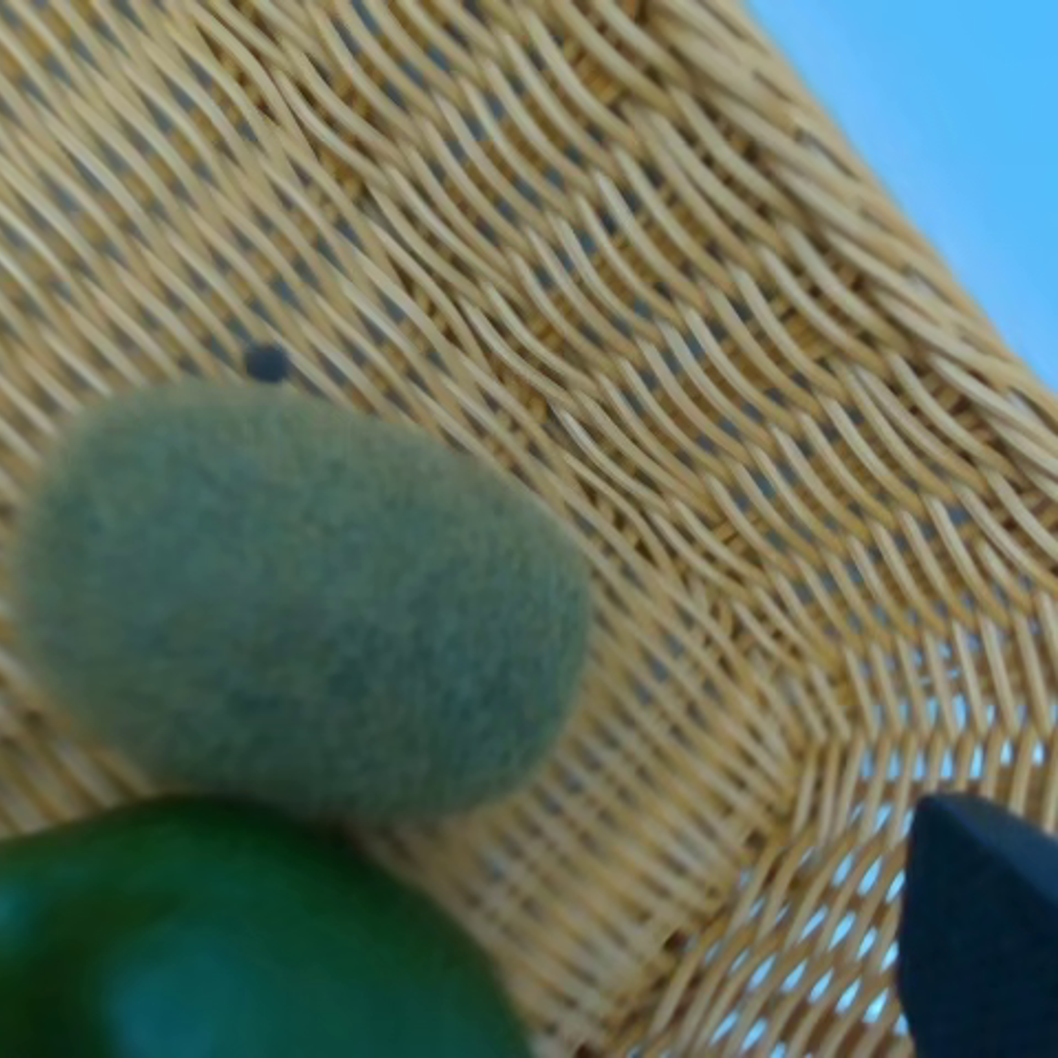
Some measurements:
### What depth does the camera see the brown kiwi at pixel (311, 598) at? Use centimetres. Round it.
16

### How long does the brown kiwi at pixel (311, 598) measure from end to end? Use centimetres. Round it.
7

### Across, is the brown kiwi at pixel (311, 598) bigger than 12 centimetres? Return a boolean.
False

